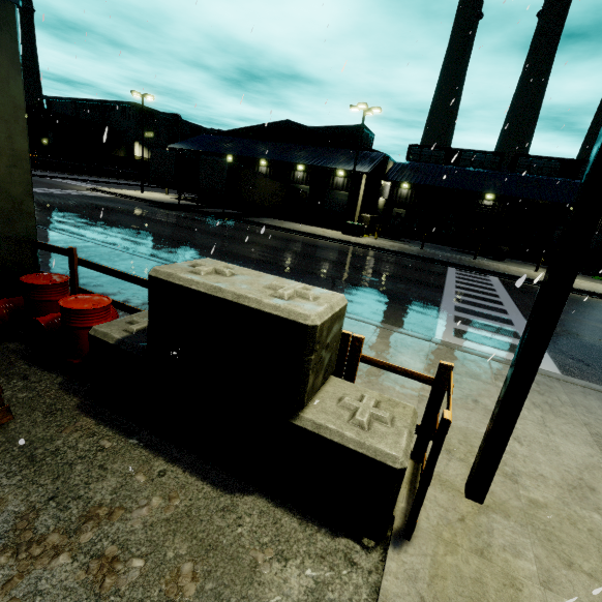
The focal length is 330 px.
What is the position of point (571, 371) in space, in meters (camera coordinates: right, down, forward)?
(6.52, 1.69, 7.88)

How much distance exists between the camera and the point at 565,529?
11.0ft

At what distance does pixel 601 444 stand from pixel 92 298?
7.73 m

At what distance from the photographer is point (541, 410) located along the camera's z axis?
18.0ft

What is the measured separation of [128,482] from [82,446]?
0.78 m

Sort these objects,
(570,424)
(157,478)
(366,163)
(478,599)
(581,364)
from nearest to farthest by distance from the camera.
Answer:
(478,599) < (157,478) < (570,424) < (581,364) < (366,163)

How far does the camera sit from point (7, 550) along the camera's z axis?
2.62 m

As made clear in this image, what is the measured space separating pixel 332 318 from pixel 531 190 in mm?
37214

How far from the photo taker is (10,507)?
2.94 metres

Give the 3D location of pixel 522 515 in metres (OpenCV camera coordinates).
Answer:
(2.31, 2.23, 3.43)

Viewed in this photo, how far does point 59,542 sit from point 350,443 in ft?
8.18

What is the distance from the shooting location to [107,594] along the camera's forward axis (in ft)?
8.04

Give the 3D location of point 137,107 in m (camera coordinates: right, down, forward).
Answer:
(-35.78, -42.53, 72.51)

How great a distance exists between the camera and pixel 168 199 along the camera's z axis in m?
35.0

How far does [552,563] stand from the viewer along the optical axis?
2.99m

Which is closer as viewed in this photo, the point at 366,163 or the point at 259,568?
the point at 259,568

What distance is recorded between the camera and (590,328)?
11955 millimetres

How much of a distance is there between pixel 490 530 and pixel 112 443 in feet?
13.3

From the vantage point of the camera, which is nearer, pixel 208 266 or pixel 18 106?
pixel 208 266

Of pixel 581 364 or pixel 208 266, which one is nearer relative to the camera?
pixel 208 266

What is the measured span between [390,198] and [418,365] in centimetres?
3807

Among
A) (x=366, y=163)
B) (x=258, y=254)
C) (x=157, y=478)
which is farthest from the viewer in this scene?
(x=366, y=163)

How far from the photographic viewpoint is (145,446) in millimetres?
3776
